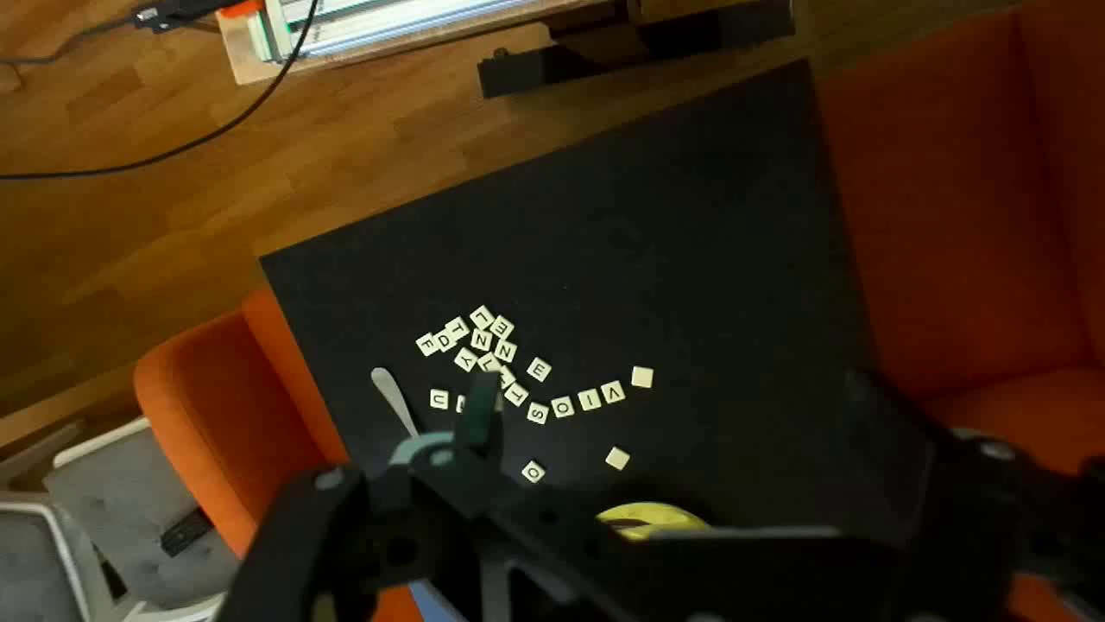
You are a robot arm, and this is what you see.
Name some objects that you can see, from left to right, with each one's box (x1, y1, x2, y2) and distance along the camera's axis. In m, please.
1. orange armchair: [136, 0, 1105, 555]; 0.755 m
2. white plastic knife: [371, 367, 420, 437]; 0.670 m
3. white letter tile: [551, 397, 575, 418]; 0.634 m
4. white letter tile: [578, 389, 602, 411]; 0.625 m
5. white letter tile: [631, 366, 654, 388]; 0.605 m

